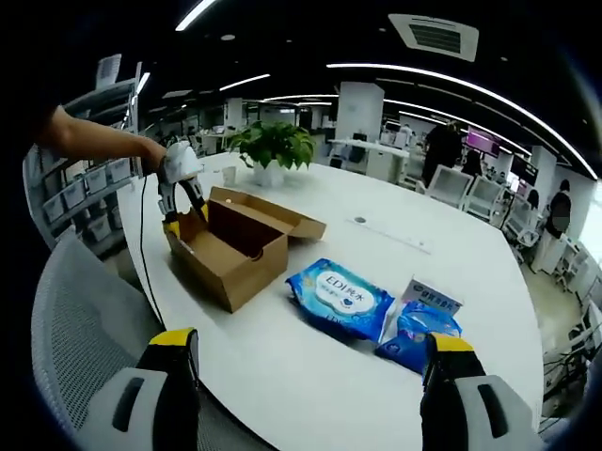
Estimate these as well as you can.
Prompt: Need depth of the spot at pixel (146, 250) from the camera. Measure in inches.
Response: 16.6

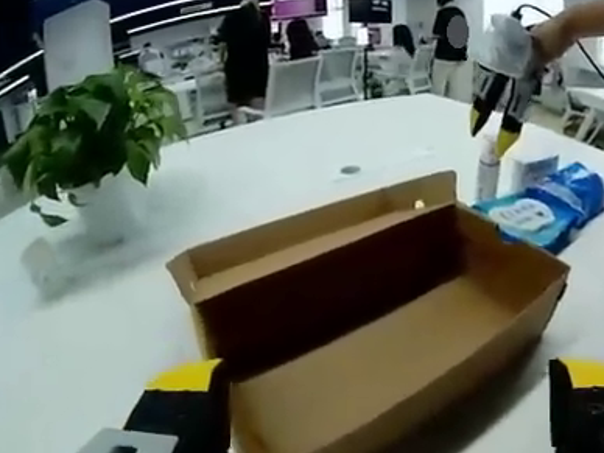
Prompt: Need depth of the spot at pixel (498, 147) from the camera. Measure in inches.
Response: 15.2

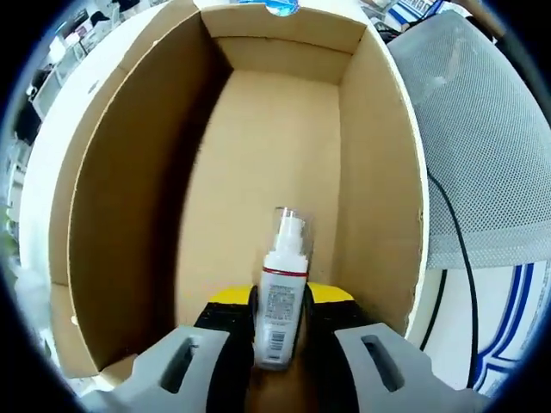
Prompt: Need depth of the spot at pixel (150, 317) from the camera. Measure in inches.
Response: 3.9

